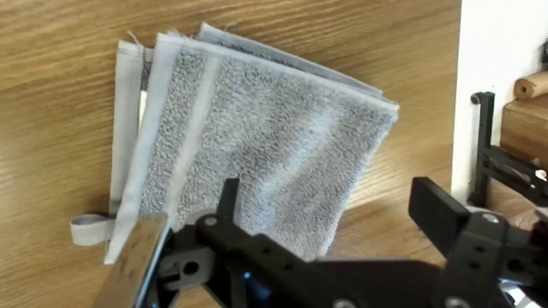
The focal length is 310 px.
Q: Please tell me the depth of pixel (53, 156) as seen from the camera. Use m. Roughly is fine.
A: 0.20 metres.
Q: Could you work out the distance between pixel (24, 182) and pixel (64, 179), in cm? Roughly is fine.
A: 2 centimetres.
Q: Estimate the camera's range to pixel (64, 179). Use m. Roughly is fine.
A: 0.21 metres.
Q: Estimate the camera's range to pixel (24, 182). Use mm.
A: 202 millimetres.
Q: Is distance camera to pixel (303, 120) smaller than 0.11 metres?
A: No.
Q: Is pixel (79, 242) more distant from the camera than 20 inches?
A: No.
